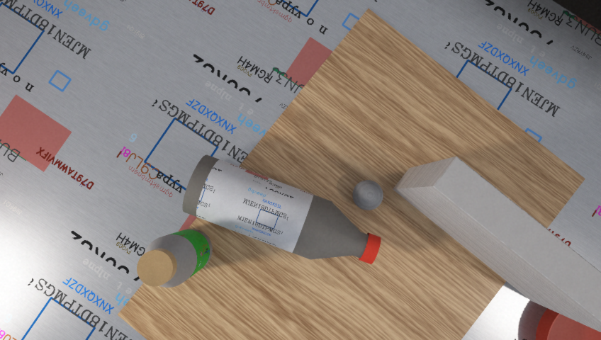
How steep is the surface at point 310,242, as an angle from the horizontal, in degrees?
25
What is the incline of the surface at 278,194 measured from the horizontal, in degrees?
39
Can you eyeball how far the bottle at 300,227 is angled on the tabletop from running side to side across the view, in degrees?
20
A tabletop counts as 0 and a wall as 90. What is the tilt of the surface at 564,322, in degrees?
0
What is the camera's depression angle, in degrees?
87
